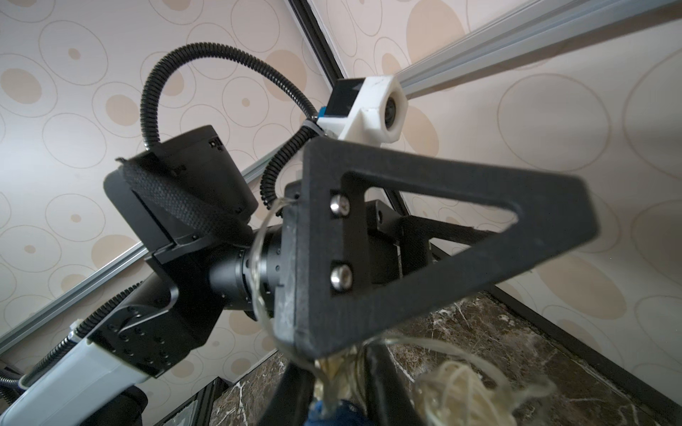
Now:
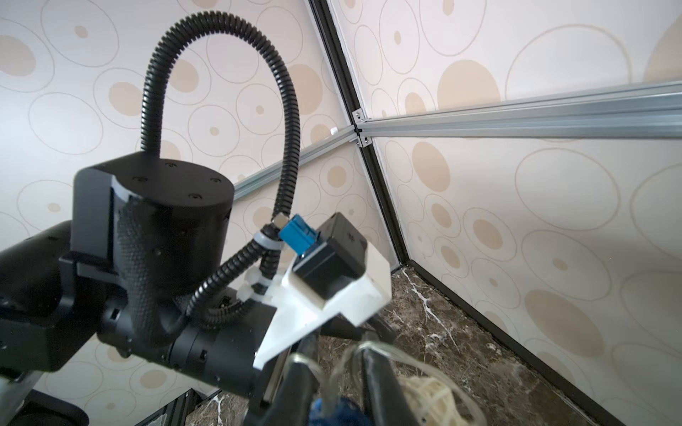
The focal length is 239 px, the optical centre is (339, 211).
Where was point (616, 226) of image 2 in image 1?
[612, 154]
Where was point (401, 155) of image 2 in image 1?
hidden
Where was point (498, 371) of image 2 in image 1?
[511, 343]
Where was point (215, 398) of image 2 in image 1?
[238, 385]
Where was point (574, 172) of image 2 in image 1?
[555, 99]
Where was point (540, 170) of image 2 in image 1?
[521, 107]
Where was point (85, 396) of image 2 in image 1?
hidden
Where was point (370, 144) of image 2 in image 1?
hidden
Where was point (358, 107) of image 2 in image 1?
hidden
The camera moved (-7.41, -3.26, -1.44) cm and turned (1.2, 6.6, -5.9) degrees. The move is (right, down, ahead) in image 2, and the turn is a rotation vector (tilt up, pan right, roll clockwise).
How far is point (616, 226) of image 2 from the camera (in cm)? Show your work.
Same point in image 1: (612, 154)
Lens distortion: small
Without the rotation = (612, 154) rotated by (-1.2, -6.6, 5.9) degrees = (558, 189)
Parallax in x = 558 - 616 = -58 px
Pixels from centre = 558 - 339 = 219 px
Depth = (focal length * move right - pixels from centre * move ahead) / parallax = (239 * (-7.41) - 219 * (-1.44)) / (-58) = (-1770.99 - (-315.36)) / (-58) = -1455.63 / (-58) = 25.1 cm
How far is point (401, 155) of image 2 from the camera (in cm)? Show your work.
Same point in image 1: hidden, so can't triangulate
Estimated depth: about 55.7 cm
